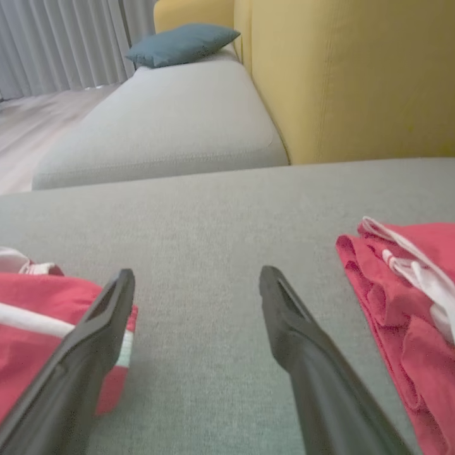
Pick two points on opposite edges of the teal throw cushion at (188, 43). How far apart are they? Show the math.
True size: about 53.5 cm
Endpoints: (132, 61), (232, 29)
Size in the image = sqrt((232 - 132)^2 + (61 - 29)^2) = 105 px
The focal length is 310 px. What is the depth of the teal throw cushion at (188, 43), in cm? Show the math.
Distance = focal length * true size / size in the image = 310 * 53.5 / 105 = 158.0 cm
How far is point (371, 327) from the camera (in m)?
0.21
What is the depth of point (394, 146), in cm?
51.3
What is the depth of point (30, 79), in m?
3.50
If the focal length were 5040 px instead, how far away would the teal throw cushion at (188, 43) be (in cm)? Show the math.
Distance = focal length * true size / size in the image = 5040 * 53.5 / 105 = 2568.0 cm
